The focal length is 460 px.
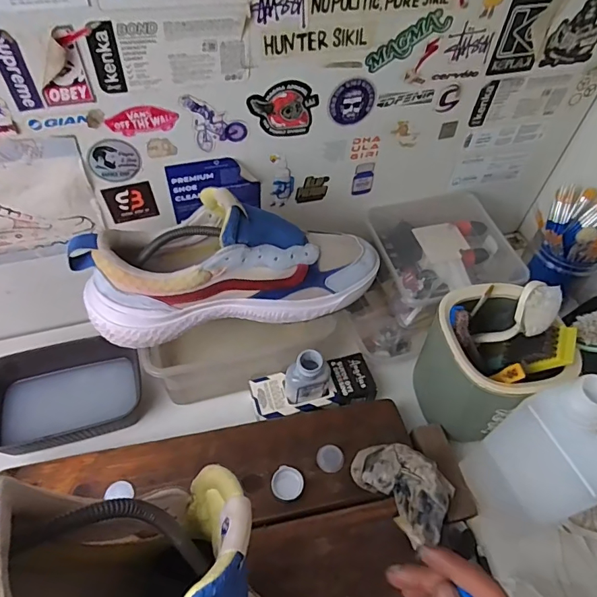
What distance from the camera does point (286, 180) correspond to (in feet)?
1.736

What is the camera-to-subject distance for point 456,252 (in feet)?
1.854

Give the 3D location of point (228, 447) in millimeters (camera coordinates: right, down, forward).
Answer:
(-72, 155, 476)

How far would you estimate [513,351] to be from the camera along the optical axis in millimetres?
440

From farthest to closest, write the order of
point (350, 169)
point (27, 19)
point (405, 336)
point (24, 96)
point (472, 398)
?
point (405, 336) > point (350, 169) > point (472, 398) > point (24, 96) > point (27, 19)

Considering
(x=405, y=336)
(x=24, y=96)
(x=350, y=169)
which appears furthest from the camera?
(x=405, y=336)

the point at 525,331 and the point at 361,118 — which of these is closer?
the point at 525,331

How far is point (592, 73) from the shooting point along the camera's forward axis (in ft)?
1.790

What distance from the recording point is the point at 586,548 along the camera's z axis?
1.513ft

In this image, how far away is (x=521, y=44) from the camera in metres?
0.481

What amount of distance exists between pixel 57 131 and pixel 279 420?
0.352 meters

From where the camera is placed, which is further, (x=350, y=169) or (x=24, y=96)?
(x=350, y=169)

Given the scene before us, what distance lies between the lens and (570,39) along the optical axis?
1.628ft

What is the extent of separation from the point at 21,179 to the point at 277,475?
37.1cm

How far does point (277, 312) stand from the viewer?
47.6 centimetres

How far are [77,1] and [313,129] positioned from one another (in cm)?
23.7

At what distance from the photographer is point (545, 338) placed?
40.9 cm

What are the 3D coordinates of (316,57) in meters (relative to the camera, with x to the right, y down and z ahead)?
(0.017, -0.224, 0.427)

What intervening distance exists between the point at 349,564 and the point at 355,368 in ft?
0.673

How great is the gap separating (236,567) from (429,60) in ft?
1.546

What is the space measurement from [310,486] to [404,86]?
1.381 ft

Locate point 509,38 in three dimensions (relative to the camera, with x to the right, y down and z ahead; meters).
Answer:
(0.218, -0.268, 0.473)

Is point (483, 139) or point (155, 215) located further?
point (483, 139)
